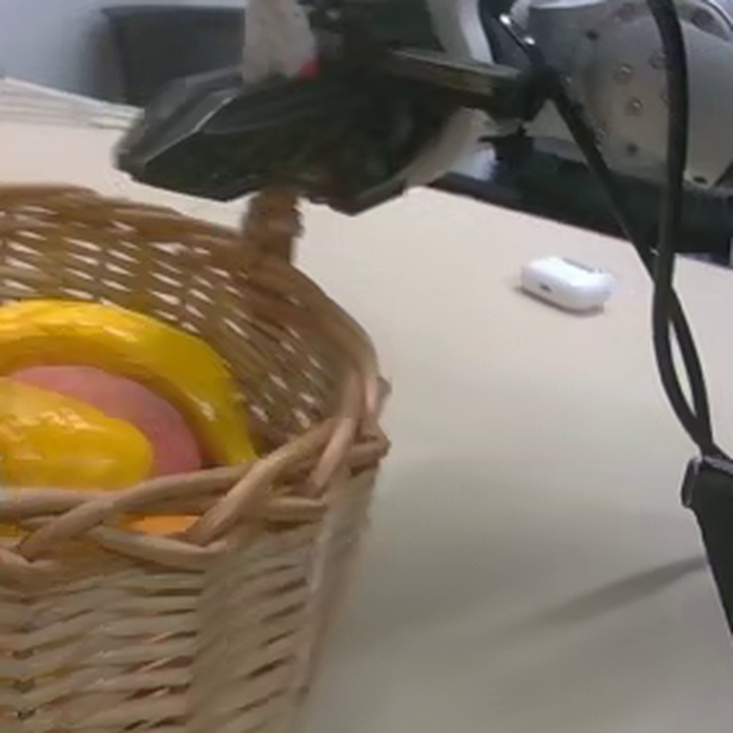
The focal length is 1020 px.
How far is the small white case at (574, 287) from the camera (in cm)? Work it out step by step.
Real span: about 5.7 cm
Opposite edges: (522, 270), (608, 298)
Span in pixels = sqrt((608 - 522)^2 + (298 - 270)^2) = 90 px
Depth = focal length * real span / span in pixels = 1020 * 5.7 / 90 = 64.6 cm
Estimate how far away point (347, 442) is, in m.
0.228
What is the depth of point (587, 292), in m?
0.641
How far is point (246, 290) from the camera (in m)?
0.327
